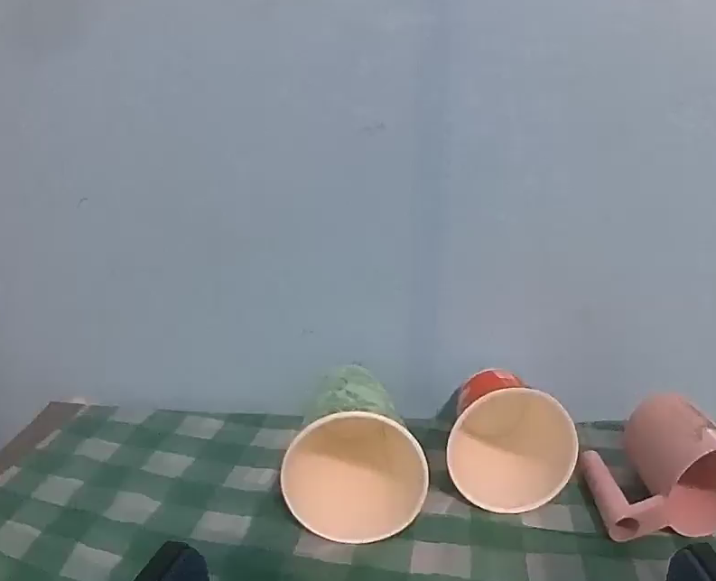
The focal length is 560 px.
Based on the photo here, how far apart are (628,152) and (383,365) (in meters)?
0.27

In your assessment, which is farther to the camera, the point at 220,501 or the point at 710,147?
the point at 710,147

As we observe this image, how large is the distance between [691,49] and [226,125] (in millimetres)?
380

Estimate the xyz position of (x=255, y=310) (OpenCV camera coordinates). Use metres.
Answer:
(-0.085, 0.015, 0.460)

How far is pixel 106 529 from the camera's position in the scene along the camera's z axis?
0.31 metres

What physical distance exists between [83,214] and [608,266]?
1.483ft

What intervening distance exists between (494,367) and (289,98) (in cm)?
27.7

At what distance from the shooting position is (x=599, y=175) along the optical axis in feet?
1.34

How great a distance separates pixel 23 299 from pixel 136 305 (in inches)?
5.29

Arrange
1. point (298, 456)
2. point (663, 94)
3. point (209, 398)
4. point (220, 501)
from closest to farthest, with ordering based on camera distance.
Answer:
point (298, 456), point (220, 501), point (663, 94), point (209, 398)

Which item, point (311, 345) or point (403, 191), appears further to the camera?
point (311, 345)

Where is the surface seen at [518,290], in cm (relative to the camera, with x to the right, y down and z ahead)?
(12.9, -0.1, 43.8)

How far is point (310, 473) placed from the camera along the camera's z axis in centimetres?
33.6

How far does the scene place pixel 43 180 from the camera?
44.5 cm

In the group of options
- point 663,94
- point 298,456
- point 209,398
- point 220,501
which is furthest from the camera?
point 209,398

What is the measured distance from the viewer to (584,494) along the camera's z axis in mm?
356

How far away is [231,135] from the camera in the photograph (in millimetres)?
425

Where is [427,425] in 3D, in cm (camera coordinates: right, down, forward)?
(5.9, 11.5, 46.2)

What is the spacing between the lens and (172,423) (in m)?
0.45

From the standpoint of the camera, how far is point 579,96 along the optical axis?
393 mm

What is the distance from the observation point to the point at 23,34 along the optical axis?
41.2cm

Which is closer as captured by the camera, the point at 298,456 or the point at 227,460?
the point at 298,456

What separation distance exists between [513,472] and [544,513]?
0.04 m
